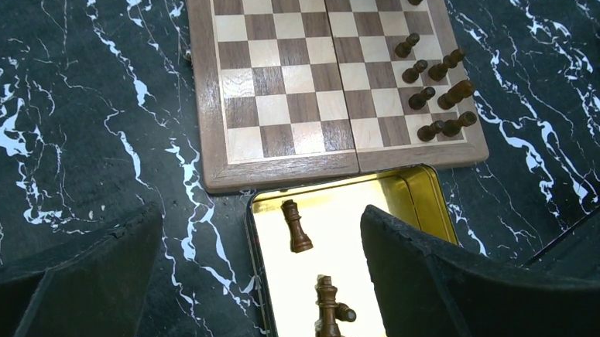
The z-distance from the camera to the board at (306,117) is 31.9 centimetres.
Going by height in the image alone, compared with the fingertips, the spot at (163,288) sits lower.
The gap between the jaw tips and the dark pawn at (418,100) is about 25.0 centimetres.
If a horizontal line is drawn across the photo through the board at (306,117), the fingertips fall below it.
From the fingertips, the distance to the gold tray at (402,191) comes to 23.3 centimetres.
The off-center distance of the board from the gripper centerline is 4.2 centimetres to the right.
